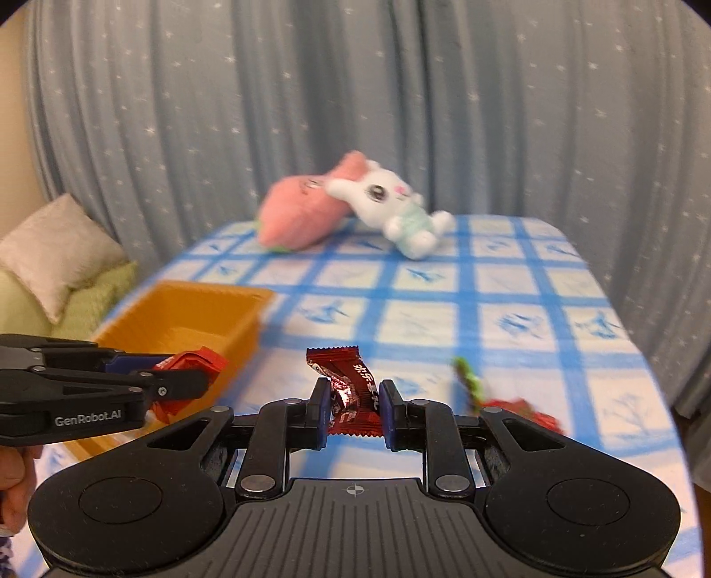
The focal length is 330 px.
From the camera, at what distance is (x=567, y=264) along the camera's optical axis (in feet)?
1.511

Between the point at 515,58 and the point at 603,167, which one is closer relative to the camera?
the point at 515,58

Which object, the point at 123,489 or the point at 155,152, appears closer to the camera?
the point at 123,489

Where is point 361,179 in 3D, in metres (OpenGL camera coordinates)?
(0.010, 0.202, -0.499)

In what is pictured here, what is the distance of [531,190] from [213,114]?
32.16 inches

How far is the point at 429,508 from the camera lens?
50mm

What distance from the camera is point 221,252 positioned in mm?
663

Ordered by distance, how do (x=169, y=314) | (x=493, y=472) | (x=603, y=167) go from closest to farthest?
(x=493, y=472) < (x=169, y=314) < (x=603, y=167)

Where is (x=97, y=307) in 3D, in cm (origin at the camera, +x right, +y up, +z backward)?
(-75.8, 0.2, -76.9)

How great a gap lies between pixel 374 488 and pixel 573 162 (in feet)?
2.674

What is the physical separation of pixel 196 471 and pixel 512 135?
0.795 m

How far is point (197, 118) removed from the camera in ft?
2.376

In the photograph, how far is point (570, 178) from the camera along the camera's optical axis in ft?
2.003

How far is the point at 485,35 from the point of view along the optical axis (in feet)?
1.562

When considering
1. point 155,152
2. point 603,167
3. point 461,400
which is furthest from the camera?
point 155,152

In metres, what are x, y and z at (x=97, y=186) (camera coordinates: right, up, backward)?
(-1.007, 0.472, -0.947)

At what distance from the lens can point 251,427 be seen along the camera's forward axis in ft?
0.276

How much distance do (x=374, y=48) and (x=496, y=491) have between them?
2.350 feet

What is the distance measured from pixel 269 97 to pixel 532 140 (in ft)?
2.023

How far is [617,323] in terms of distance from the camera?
0.327 m

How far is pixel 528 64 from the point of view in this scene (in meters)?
0.498

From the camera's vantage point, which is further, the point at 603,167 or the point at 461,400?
the point at 603,167

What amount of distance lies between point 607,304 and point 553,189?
0.410 metres
